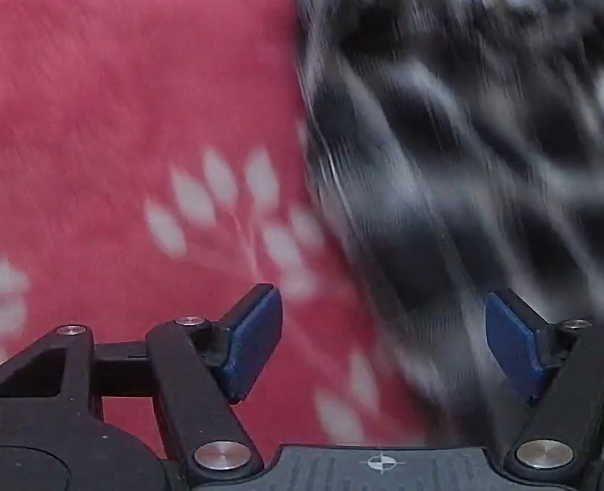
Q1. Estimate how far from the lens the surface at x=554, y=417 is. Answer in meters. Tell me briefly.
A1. Somewhere near 0.07 m.

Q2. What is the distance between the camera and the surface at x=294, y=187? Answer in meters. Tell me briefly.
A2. Roughly 0.19 m.

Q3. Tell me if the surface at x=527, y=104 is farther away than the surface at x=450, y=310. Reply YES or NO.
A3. YES

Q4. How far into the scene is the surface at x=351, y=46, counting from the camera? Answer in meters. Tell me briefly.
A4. It's 0.21 m away.

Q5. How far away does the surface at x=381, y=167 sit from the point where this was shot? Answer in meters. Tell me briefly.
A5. The surface at x=381, y=167 sits about 0.19 m away.

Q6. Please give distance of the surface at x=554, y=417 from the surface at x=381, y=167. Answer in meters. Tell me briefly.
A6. Around 0.14 m, point to point.

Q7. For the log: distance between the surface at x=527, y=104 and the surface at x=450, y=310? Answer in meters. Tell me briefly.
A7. approx 0.13 m

